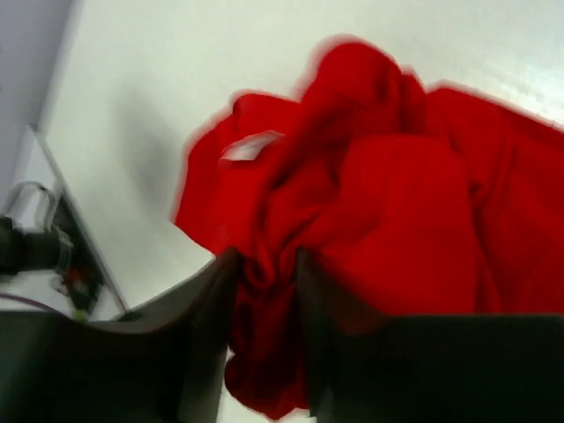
> For the log: distance between point [295, 263] and the shirt at [405, 203]? Use a full sentence.
Measured in 3D, the distance from point [295, 263] to the shirt at [405, 203] is 5.4 centimeters.
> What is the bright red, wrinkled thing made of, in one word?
fabric
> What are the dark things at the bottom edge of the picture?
gripper fingers
> Tell me which of point [248, 377] and point [211, 322] sits nearer to the lens. Use a full sentence.
For point [248, 377] versus point [211, 322], closer to the camera is point [211, 322].
> What's the distance between point [37, 25] and point [211, 322]? Use a full sentence.
A straight line from point [37, 25] to point [211, 322] would be 71.4 centimeters long.
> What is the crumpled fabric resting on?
a white surface
> Where along the depth axis is the shirt at [405, 203], counting from the camera? Tell me briefly.
The shirt at [405, 203] sits 14.6 centimeters from the camera.
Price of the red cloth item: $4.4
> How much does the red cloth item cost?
$4.4
